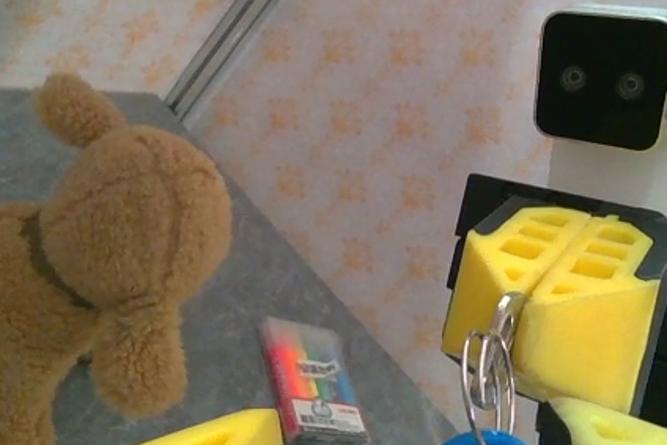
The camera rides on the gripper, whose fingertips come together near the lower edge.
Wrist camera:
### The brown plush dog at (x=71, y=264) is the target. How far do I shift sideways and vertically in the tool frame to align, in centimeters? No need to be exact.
20 left, 11 down

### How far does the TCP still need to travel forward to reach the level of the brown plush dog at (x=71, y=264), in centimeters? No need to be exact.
23

